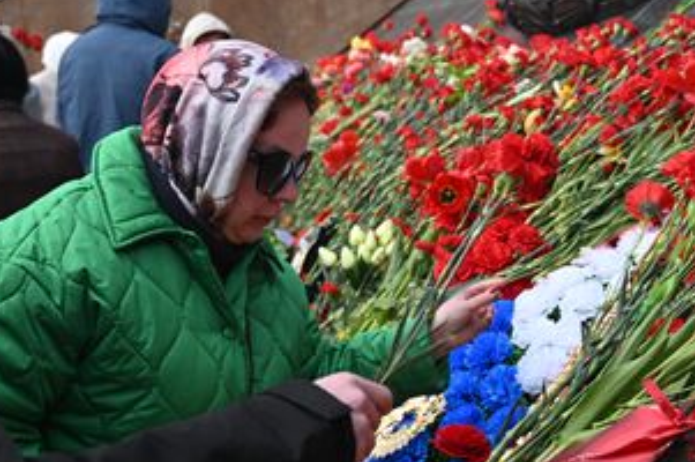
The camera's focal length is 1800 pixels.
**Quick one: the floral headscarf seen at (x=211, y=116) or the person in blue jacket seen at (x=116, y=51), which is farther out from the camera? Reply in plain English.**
I'd go with the person in blue jacket.

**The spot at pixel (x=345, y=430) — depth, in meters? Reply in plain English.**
Roughly 2.28 m from the viewpoint.

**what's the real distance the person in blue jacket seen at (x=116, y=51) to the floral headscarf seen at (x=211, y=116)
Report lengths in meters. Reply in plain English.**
I'd say 2.13 m.

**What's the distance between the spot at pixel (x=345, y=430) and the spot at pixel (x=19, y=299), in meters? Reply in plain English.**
It's about 0.57 m.

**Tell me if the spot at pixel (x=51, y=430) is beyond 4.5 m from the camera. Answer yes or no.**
no

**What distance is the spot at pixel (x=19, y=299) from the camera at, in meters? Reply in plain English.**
That's 2.57 m.

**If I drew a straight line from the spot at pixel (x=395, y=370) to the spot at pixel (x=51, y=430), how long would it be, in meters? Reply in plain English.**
approx 0.54 m

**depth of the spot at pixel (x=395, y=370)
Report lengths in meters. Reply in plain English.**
About 2.83 m.

